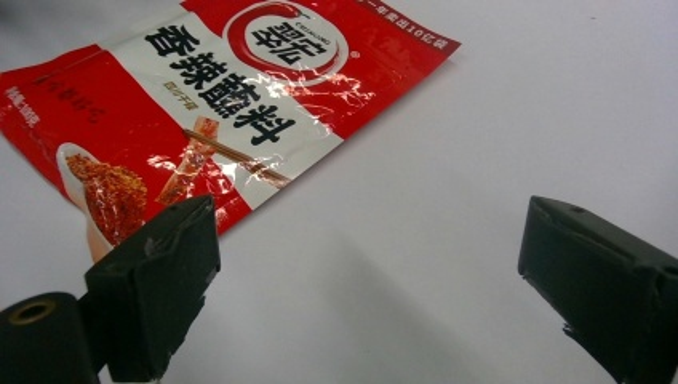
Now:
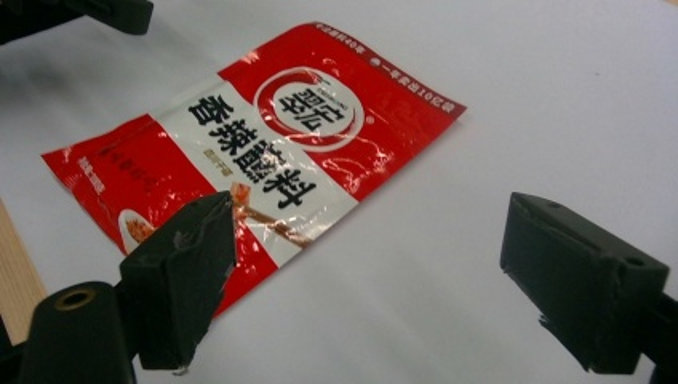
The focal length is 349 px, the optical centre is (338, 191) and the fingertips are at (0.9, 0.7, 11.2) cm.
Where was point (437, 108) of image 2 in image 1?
[428, 44]
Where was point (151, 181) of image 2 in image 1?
[98, 112]
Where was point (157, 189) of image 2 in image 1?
[105, 121]
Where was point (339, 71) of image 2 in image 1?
[320, 5]
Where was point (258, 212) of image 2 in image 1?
[228, 147]
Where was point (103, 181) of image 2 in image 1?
[37, 112]
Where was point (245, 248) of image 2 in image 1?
[212, 187]
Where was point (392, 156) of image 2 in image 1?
[380, 93]
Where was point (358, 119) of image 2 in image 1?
[342, 53]
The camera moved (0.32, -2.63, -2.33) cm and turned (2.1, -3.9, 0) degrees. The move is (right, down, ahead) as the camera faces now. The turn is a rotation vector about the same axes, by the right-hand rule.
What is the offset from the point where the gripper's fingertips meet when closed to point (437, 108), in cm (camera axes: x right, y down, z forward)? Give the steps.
In image 1: (428, 44)
Lens distortion: small
Corrected for the turn = (428, 44) rotated by (-2.1, 3.9, 0) degrees = (452, 56)
Disparity in y = 56 − 108 = -52 px
Pixels from centre = 56 − 191 = -135 px
Depth = (focal length × move down − pixels from centre × move ahead) / disparity = (349 × (-2.63) − (-135) × (-2.33)) / (-52) = (-917.87 − 314.55) / (-52) = -1232.42 / (-52) = 23.7 cm
Right of the camera = (x − centre x) × depth / focal length = (437 − 338) × 23.7 / 349 = 6.7 cm
Down from the camera = (y − centre y) × depth / focal length = (108 − 191) × 23.7 / 349 = -5.6 cm
Offset = (right, down, depth) − fingertips = (6.7, -5.6, 23.7) − (0.9, 0.7, 11.2) = (5.8, -6.3, 12.5) cm
Between the fingers? no
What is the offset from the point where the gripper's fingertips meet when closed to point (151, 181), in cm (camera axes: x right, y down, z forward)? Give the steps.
In image 1: (98, 112)
Lens distortion: small
Corrected for the turn = (98, 112) rotated by (-2.1, 3.9, 0) degrees = (133, 128)
Disparity in y = 128 − 181 = -53 px
Pixels from centre = 128 − 191 = -63 px
Depth = (focal length × move down − pixels from centre × move ahead) / disparity = (349 × (-2.63) − (-63) × (-2.33)) / (-53) = (-917.87 − 146.79) / (-53) = -1064.66 / (-53) = 20.1 cm
Right of the camera = (x − centre x) × depth / focal length = (151 − 338) × 20.1 / 349 = -10.8 cm
Down from the camera = (y − centre y) × depth / focal length = (181 − 191) × 20.1 / 349 = -0.6 cm
Offset = (right, down, depth) − fingertips = (-10.8, -0.6, 20.1) − (0.9, 0.7, 11.2) = (-11.7, -1.3, 8.9) cm
Between the fingers? no
